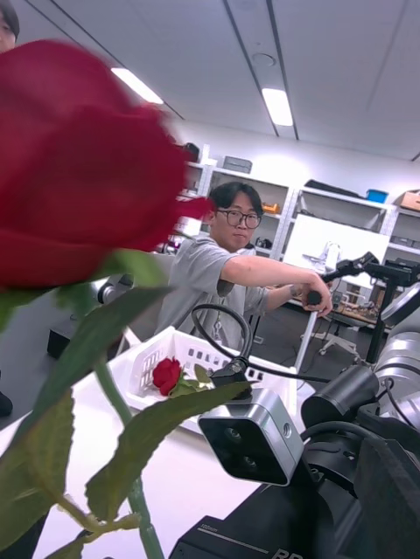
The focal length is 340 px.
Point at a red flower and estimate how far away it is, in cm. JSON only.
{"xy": [165, 376], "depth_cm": 81.0}
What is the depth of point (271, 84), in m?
4.015
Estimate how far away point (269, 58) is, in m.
3.512
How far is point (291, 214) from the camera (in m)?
5.296
